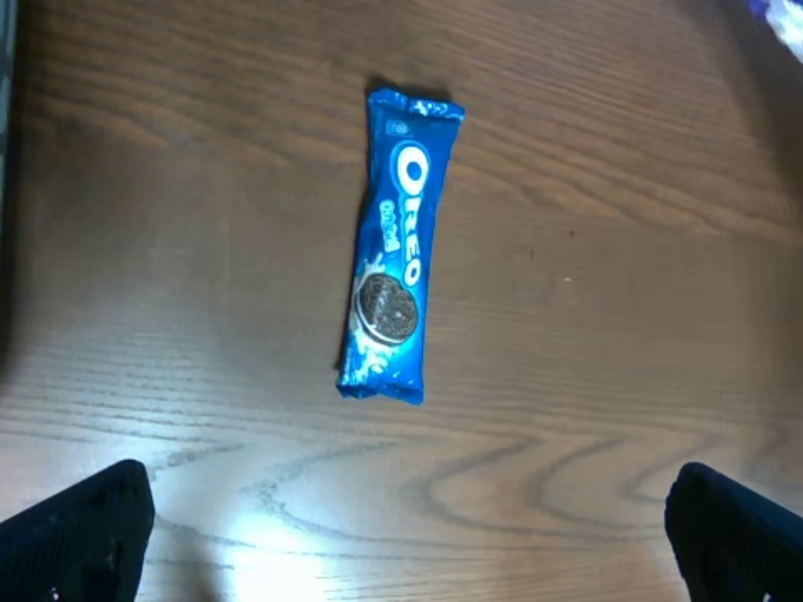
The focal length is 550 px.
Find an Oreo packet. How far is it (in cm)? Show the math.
Pixel: (414, 124)
Opposite edges: (384, 393), (417, 99)
Apparent size = √((417 - 384)² + (393 - 99)²) = 296 px
Real size ≈ 19.2 cm
Depth = focal length · real size / apparent size = 550 · 19.2 / 296 = 35.7 cm
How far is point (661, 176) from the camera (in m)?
0.439
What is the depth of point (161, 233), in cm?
32.4
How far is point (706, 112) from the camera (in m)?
0.449
